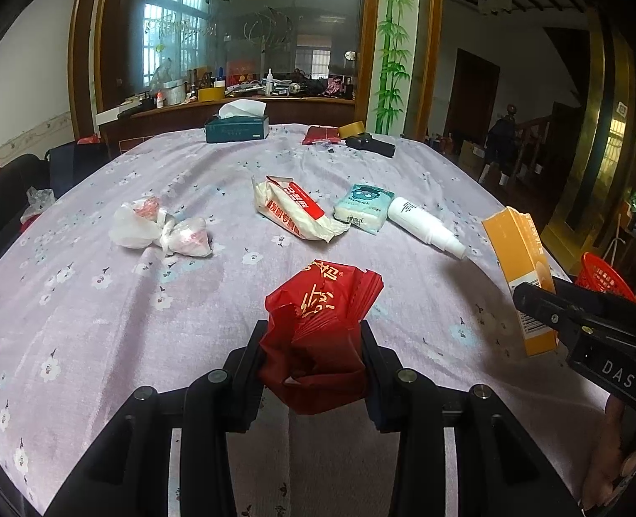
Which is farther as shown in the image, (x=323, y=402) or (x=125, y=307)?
(x=125, y=307)

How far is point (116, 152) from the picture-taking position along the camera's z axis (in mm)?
888

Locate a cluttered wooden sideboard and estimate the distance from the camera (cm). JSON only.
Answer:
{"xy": [176, 117], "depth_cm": 78.5}

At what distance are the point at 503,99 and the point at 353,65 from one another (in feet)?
15.027

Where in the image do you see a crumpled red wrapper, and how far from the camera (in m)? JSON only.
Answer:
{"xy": [320, 313], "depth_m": 0.107}

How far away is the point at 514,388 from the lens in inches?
4.93

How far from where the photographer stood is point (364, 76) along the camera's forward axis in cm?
76.0

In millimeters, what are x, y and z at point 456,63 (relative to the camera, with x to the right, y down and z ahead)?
(2432, -3393, 2987)

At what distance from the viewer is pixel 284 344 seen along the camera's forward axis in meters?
0.095

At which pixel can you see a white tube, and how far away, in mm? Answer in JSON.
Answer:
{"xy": [422, 228], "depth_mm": 250}

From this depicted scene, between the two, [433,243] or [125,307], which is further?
[433,243]

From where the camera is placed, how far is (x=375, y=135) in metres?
0.692

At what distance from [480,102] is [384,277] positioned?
5141 millimetres

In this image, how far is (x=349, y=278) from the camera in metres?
0.126

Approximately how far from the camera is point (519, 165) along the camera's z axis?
2.226 meters

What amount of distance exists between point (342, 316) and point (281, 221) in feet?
0.543

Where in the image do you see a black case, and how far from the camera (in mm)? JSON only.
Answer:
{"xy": [371, 145], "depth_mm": 530}

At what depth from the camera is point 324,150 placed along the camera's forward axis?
0.499 meters

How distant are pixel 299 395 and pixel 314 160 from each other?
42.5 centimetres

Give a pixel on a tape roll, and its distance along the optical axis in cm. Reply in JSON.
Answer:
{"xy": [352, 129], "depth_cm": 58.0}

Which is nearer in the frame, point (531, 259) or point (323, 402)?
point (323, 402)

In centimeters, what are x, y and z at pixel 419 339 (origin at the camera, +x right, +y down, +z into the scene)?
(7.1, 5.7, 16.4)

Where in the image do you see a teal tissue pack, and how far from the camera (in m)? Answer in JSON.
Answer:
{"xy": [362, 206], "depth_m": 0.267}
